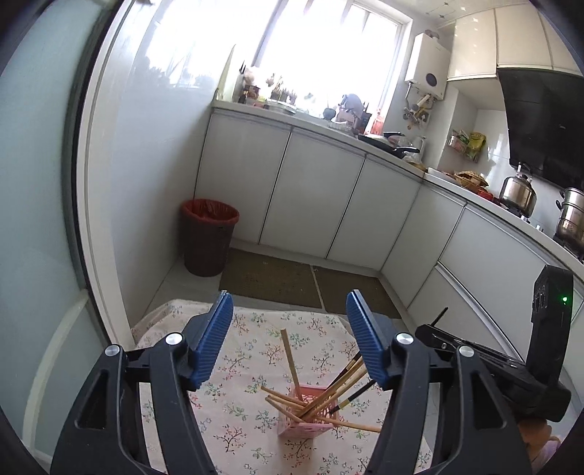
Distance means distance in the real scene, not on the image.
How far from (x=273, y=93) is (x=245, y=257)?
3.825ft

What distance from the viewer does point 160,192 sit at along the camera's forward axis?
660 mm

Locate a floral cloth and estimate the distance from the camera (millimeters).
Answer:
(248, 369), 399 millimeters

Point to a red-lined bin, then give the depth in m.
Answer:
(210, 238), 0.896 m

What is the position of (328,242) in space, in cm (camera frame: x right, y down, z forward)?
(21.1, 1.7, 128.6)

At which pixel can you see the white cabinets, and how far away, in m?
[310, 193], 1.138 m

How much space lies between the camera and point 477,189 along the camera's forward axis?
1007 mm

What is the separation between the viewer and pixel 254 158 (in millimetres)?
1031

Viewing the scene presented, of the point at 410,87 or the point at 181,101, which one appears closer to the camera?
the point at 181,101

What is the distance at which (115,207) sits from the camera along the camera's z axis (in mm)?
402

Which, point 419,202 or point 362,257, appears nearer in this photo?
point 419,202

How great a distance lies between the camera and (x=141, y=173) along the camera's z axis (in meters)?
0.487

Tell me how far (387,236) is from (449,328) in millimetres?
686

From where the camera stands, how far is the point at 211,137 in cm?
96.4

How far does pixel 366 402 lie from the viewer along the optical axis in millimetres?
380

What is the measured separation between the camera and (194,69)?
0.533 m

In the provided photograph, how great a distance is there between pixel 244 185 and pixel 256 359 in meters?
0.863

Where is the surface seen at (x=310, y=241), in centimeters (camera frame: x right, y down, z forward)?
(10.4, 1.5, 127.5)

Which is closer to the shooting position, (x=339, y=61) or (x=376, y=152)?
(x=376, y=152)

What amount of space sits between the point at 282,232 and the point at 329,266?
0.381 meters

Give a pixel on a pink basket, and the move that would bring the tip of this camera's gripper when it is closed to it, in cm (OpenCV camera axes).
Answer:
[308,420], offset (2.6, 24.2, 13.1)
